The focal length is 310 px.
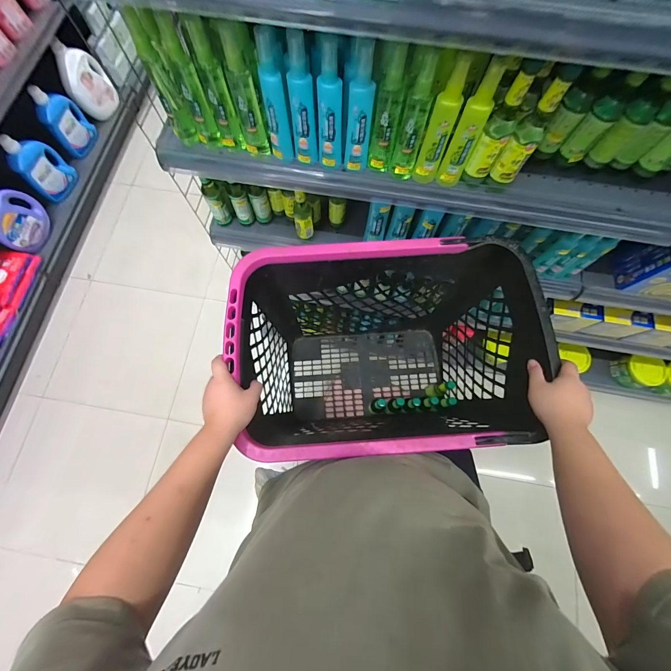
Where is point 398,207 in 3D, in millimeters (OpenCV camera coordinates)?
(125, -253, 614)

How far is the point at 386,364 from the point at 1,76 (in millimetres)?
1890

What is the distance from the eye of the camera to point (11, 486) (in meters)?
1.252

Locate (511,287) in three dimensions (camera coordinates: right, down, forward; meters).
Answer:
(0.346, -0.094, 0.612)

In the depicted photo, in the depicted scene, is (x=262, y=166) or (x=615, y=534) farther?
(x=262, y=166)

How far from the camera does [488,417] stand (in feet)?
2.321

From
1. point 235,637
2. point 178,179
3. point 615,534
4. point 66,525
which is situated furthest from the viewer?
point 66,525

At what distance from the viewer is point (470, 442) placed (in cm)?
49.4

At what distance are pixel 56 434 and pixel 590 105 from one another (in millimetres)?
1963

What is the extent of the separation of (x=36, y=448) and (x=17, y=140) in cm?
129.9

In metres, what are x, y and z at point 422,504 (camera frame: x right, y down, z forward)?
(0.089, 0.173, 0.318)

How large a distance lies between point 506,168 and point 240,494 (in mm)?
982

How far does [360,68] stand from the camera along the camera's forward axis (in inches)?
14.79

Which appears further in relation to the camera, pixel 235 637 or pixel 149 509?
pixel 149 509

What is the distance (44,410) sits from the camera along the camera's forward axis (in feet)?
4.408

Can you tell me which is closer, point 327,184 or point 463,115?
point 463,115

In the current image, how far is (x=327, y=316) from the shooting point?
98.8cm

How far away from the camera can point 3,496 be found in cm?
124.3

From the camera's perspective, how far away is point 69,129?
1506mm

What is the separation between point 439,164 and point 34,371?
5.996 feet

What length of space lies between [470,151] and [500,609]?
1.705 feet

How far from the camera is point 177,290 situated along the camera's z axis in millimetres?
1870

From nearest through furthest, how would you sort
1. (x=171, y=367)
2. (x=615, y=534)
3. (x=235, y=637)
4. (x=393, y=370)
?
(x=235, y=637) < (x=615, y=534) < (x=393, y=370) < (x=171, y=367)
